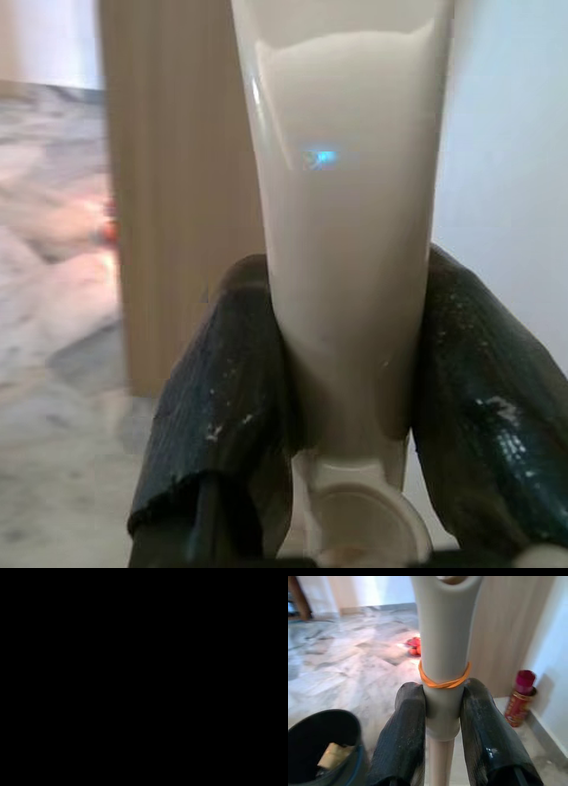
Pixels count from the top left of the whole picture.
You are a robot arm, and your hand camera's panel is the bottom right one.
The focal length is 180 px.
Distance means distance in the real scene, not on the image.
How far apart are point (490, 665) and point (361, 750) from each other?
2.336ft

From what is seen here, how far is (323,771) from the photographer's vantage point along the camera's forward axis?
719mm

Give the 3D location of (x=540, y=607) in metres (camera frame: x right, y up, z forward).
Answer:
(0.482, 0.321, 0.777)

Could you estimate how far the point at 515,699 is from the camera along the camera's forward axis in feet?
2.803

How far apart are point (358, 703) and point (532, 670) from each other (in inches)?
40.26

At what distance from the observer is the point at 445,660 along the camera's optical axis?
0.225 ft

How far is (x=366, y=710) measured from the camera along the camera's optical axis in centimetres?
109.1

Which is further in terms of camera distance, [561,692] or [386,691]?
[386,691]

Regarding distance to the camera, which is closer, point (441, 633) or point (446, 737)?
point (441, 633)

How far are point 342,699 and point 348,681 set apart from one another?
0.612 ft

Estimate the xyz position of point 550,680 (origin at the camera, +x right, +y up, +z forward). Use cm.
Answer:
(54.2, -0.1, 80.0)

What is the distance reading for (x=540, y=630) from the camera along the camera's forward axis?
82.3 centimetres

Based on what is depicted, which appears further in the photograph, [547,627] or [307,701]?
[307,701]

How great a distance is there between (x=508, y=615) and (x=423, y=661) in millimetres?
840

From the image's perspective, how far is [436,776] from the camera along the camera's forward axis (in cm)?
13.4

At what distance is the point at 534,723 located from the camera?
3.009 ft

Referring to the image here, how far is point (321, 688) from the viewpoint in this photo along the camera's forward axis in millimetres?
1261

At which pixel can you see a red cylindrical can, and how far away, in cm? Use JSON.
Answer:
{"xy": [518, 698], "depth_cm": 83.4}
